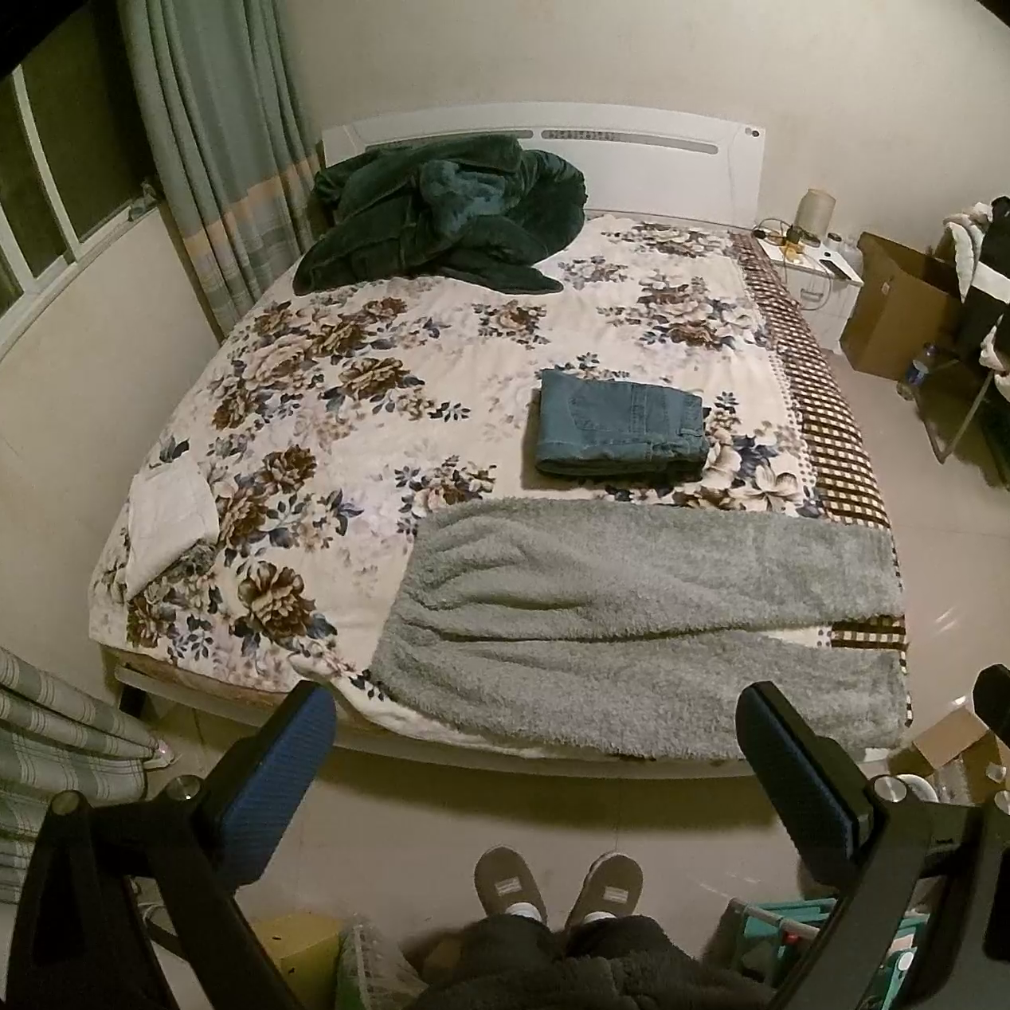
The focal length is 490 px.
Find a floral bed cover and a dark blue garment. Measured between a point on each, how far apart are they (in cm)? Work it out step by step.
Floral bed cover: pixel (345, 415), depth ≈ 107.9 cm
Dark blue garment: pixel (597, 429), depth ≈ 91.4 cm
Offset across the image ≈ 57.9 cm
Depth offset = 107.9 - 91.4 = 16.5 cm
Total distance = √(offset across the image² + depth offset²) = √(57.9² + 16.5²) = 60.2 cm
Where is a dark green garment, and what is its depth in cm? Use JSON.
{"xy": [478, 210], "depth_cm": 130.8}
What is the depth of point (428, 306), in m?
1.31
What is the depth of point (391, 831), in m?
1.06
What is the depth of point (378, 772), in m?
1.14
